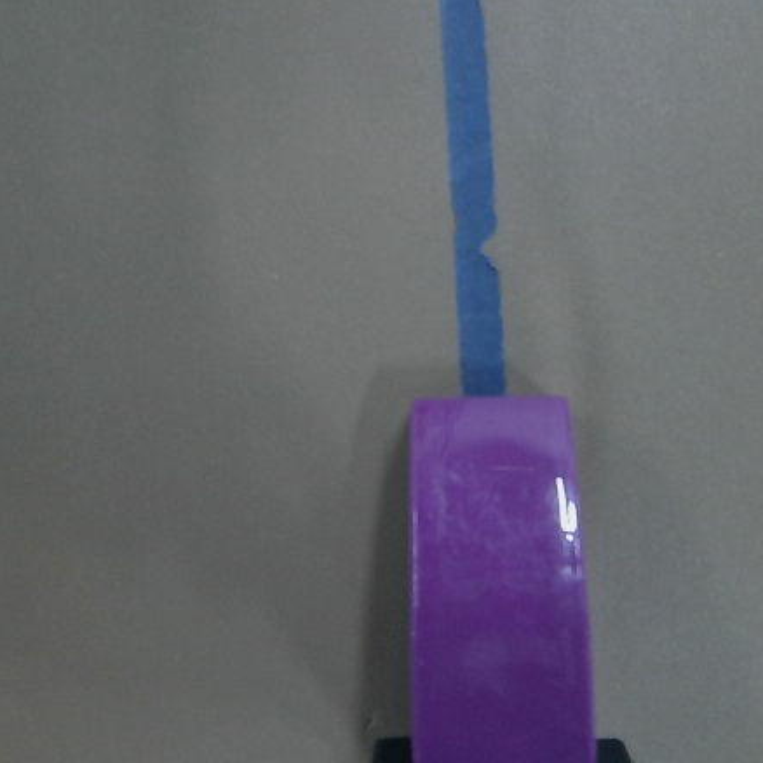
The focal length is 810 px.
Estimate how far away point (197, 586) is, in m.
0.17
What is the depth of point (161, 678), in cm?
17.3
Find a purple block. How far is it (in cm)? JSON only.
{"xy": [502, 683], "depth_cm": 14.1}
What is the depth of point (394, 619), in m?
0.17
